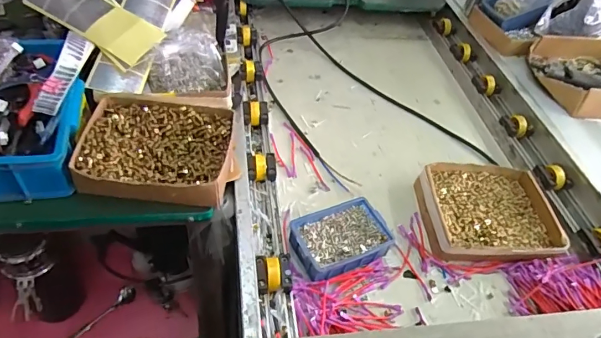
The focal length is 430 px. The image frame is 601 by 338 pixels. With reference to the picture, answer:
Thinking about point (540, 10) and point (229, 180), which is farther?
point (540, 10)

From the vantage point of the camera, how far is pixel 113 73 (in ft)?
2.403

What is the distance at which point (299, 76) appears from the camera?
1.041m

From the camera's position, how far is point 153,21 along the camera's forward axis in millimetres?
816

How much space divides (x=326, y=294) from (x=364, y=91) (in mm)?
558

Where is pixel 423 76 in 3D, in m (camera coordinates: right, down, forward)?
(0.299, -0.224, 1.049)

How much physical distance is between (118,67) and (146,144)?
154 mm

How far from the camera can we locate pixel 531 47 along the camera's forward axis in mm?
1028

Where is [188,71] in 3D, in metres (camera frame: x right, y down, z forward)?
(-0.197, -0.172, 0.758)

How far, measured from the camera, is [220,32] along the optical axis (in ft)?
2.722

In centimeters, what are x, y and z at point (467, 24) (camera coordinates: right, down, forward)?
(44.2, -38.0, 113.6)

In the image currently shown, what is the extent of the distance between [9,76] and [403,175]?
27.39 inches

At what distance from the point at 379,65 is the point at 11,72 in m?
0.789

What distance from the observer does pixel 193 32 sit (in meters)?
0.745

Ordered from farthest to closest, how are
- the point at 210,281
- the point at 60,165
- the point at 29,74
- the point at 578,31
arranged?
1. the point at 578,31
2. the point at 210,281
3. the point at 29,74
4. the point at 60,165

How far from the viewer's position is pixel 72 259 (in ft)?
2.785

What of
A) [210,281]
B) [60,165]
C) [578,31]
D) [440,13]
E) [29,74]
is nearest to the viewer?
[60,165]

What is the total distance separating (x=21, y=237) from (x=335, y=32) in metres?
0.864

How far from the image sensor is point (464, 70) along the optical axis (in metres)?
1.098

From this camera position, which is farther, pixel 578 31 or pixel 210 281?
pixel 578 31

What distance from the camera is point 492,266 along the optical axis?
713 mm

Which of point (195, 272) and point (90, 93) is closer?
point (90, 93)

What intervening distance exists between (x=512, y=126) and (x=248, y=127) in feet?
1.788
